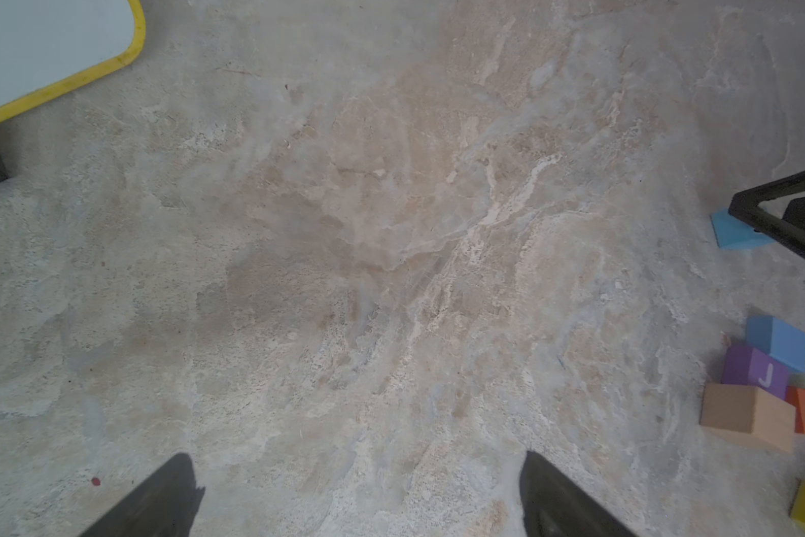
To centre the block @ [744, 414] in view, should the wrist camera pan left or right?
1. right 2. left
-> 1
If you had to point to where the block @ [744, 414] is, would you point right or left of centre?
1. right 2. left
-> 1
